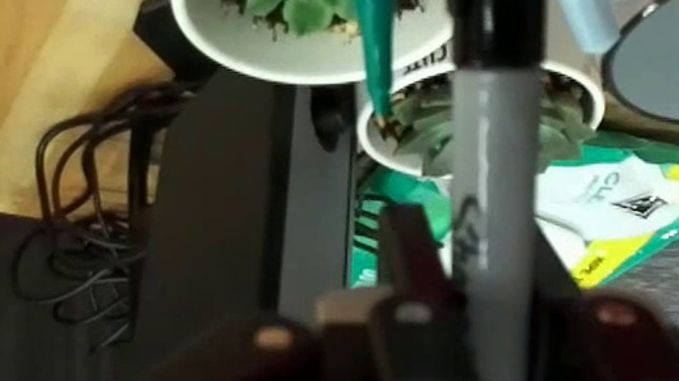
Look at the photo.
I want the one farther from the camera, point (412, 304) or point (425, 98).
Point (425, 98) is the more distant one.
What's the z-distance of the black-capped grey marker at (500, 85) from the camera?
The depth is 13.8 cm.
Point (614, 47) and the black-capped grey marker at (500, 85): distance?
I get 8.3 cm.
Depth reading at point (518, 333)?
About 14.2 cm from the camera.
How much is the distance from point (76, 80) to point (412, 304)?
29.0 cm or so.
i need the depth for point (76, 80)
Depth: 38.8 cm.
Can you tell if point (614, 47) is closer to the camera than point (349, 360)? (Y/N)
N.
